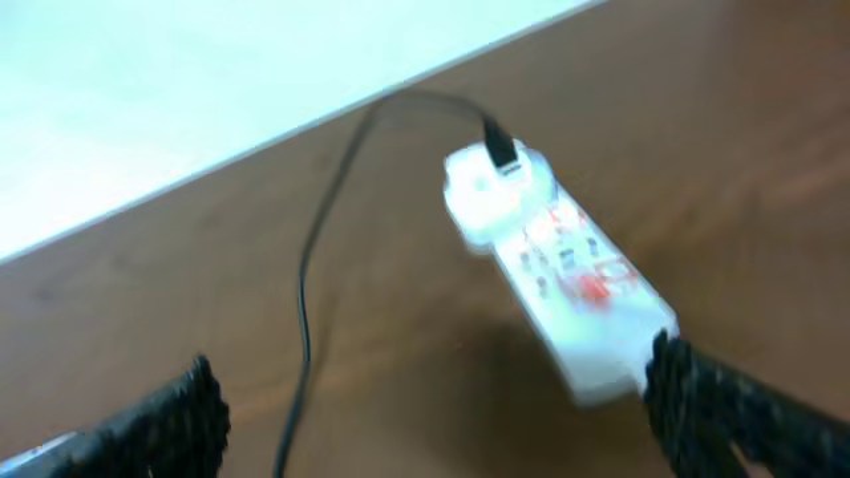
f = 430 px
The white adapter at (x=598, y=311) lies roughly 0.167 meters from the fingertips.
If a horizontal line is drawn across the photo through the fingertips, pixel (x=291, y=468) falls below it.
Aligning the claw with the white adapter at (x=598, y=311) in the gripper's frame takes 0.095 meters right and 0.061 meters down.
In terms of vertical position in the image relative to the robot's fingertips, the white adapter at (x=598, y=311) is further up.
